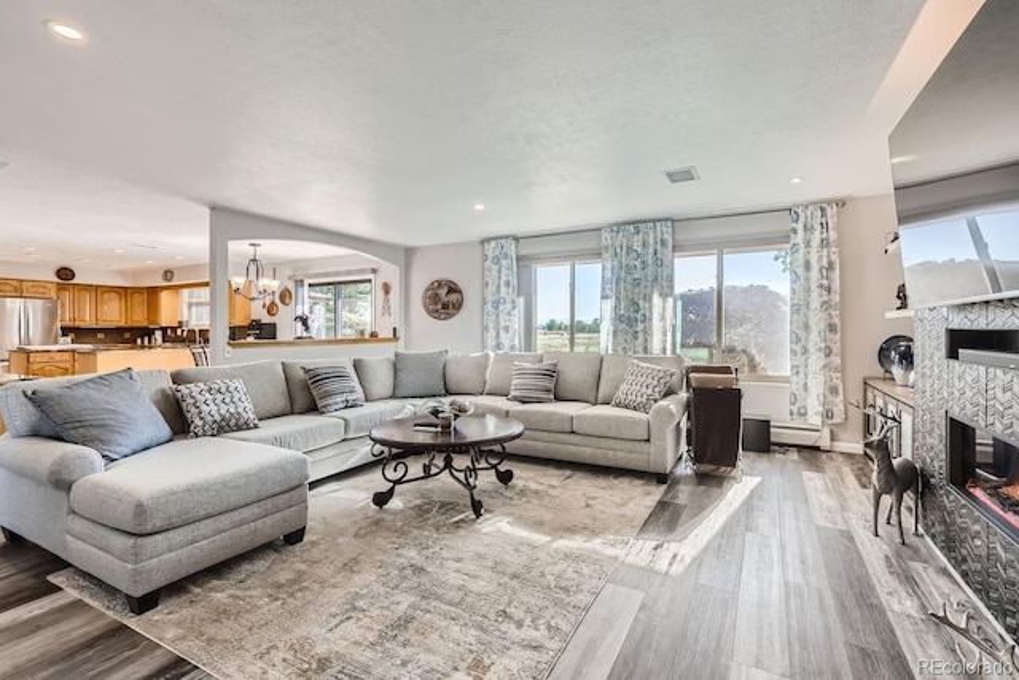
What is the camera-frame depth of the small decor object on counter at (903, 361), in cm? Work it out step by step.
Edges: (901, 342), (903, 386)
True size across the line of sight ≈ 37.5 cm
Size in pixels = √((903 − 901)² + (386 − 342)²) = 44 px
Focal length ≈ 470 px
Distance from the camera = focal length × true size ÷ size in pixels = 470 × 37.5 ÷ 44 = 400.6 cm
